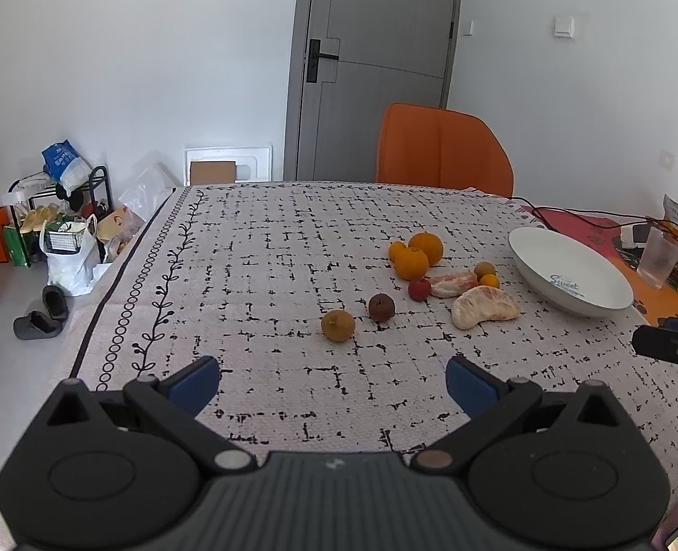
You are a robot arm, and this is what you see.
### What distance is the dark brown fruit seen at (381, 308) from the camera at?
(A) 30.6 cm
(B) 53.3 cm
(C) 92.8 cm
(A)

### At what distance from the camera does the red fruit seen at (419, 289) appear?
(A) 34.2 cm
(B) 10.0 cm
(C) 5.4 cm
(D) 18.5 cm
(A)

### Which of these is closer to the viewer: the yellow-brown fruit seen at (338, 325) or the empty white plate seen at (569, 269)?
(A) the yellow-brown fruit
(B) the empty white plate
(A)

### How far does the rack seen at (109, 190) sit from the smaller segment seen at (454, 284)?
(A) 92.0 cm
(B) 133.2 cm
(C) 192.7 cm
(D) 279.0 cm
(C)

